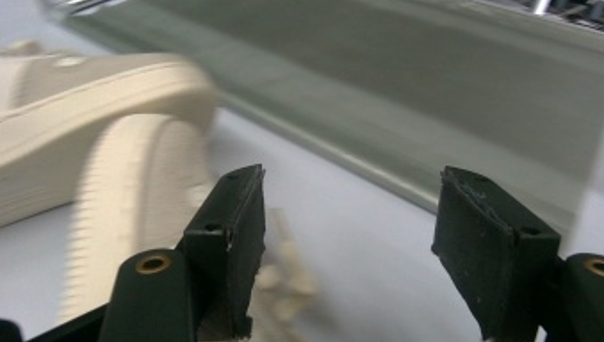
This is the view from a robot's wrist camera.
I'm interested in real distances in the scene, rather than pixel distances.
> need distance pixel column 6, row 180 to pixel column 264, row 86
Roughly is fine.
17 cm
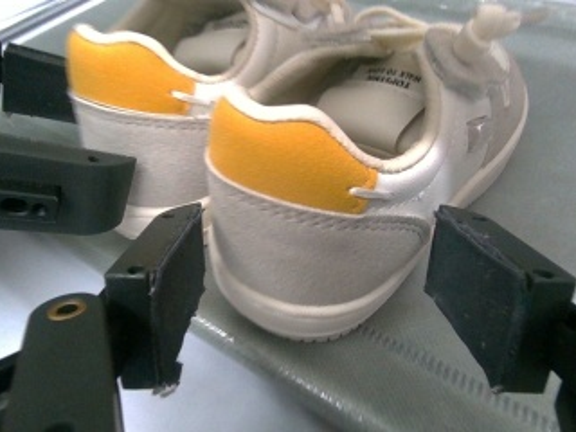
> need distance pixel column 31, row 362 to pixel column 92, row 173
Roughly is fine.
5 cm
